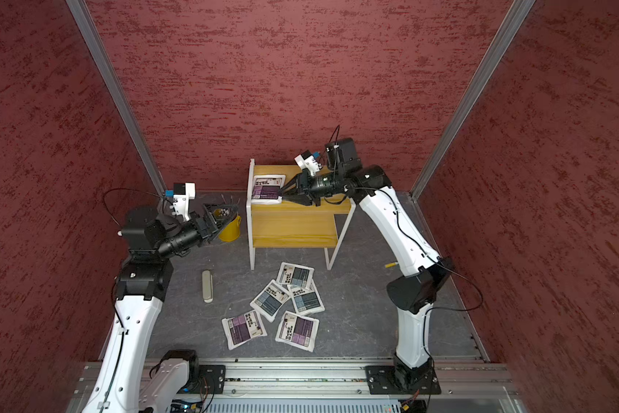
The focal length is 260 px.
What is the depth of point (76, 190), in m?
0.73
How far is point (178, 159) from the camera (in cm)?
113.6
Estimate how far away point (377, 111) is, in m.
0.96
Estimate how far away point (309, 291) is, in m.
0.92
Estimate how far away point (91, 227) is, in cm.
79.7
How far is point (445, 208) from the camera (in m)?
1.06
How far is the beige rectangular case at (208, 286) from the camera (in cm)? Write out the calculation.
Edges: (208, 270), (208, 303)
Real span: about 11.2 cm
Span in the image = 303 - 270 = 33 px
Depth = focal length * real span / span in the image = 260 * 11.2 / 33 = 88.2 cm
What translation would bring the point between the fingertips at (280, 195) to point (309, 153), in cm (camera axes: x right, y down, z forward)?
7.9, -11.4, -0.8
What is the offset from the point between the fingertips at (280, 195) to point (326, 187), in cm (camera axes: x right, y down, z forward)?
11.2, -1.3, -8.4
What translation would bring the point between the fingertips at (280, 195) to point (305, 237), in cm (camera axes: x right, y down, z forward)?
8.4, 12.7, 14.6
